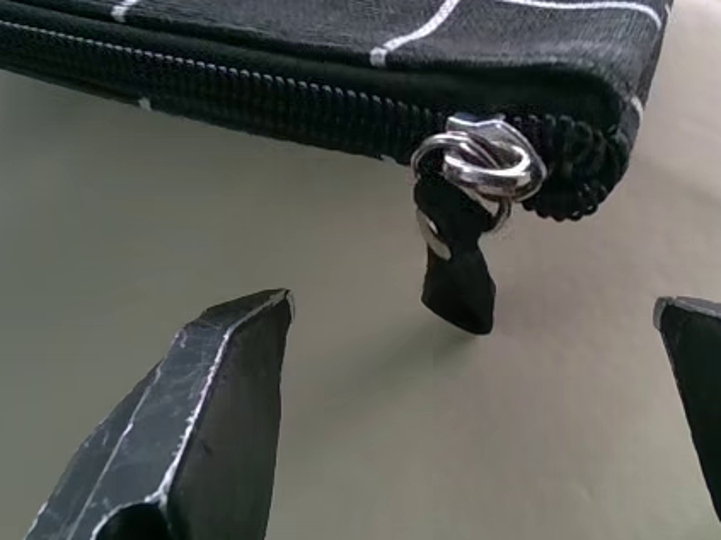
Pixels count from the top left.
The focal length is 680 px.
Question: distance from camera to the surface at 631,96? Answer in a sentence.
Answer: It's about 0.078 metres away.

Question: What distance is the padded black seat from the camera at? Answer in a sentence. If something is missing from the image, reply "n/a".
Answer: n/a

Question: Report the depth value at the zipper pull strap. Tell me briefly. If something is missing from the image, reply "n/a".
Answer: About 0.095 metres from the camera.

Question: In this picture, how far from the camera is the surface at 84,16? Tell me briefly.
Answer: Maybe 0.114 metres.

